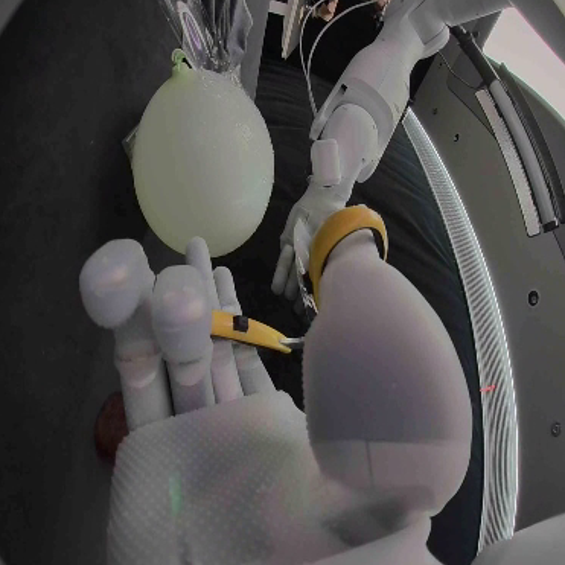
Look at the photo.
Input: The spot at pixel 261,270 nearer to the lens than the spot at pixel 232,134?
Output: No
Input: Give a pixel on the balloon, and its distance along the optical axis in centimeters.
Output: 200,160, 15.2 cm
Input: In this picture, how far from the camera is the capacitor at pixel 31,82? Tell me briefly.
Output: I can't find the capacitor in this picture.
